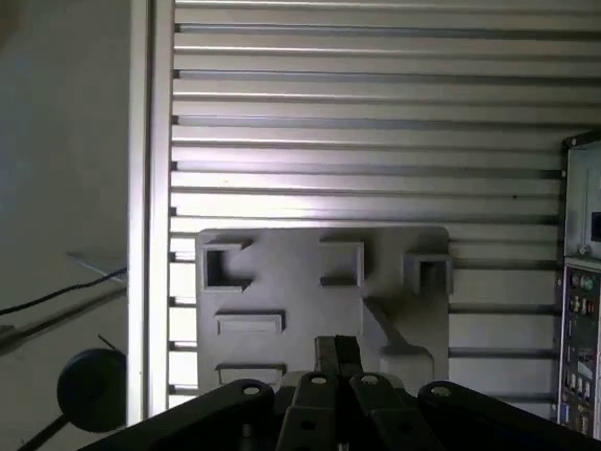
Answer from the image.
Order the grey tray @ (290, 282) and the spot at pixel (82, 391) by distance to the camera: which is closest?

grey tray @ (290, 282)

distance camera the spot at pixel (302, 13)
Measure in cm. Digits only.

35.3

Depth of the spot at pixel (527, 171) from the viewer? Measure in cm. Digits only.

35.4

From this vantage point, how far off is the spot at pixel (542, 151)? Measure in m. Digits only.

0.353

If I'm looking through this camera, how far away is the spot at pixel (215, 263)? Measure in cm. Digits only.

34.1

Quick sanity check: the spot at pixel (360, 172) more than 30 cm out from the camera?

yep

